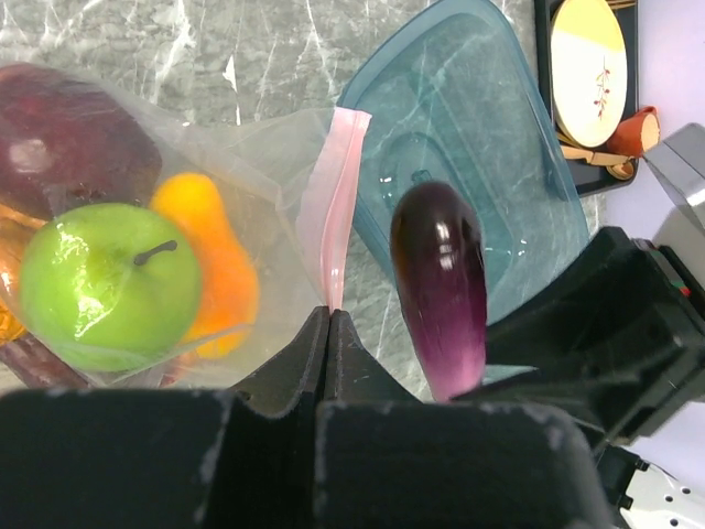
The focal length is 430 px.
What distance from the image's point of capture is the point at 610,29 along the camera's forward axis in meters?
0.619

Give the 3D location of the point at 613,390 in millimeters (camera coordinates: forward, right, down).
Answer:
(213, 131, 61)

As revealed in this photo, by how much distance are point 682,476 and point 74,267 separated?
942 mm

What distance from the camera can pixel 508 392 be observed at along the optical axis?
0.226 meters

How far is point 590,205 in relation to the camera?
661 millimetres

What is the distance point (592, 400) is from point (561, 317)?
0.152 feet

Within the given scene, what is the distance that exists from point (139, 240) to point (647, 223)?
755mm

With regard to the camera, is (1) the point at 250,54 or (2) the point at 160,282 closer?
(2) the point at 160,282

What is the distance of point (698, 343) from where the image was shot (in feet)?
0.565

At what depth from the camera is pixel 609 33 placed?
0.619 meters

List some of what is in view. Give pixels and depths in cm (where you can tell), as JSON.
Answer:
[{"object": "pink zipper strip", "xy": [343, 187]}, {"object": "dark red apple", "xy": [66, 144]}, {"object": "teal tray", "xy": [485, 132], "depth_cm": 50.8}, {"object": "bag", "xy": [266, 144], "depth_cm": 36.5}, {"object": "green fruit", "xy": [111, 281], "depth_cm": 19.8}]

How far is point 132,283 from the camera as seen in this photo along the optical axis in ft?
0.667

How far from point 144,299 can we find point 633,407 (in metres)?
0.240

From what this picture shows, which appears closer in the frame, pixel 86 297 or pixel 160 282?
pixel 86 297

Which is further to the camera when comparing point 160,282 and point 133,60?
point 133,60

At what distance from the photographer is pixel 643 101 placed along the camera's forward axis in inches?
26.11

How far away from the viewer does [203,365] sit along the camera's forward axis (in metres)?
0.292

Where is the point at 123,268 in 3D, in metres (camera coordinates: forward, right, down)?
(0.202, -0.107, 0.000)
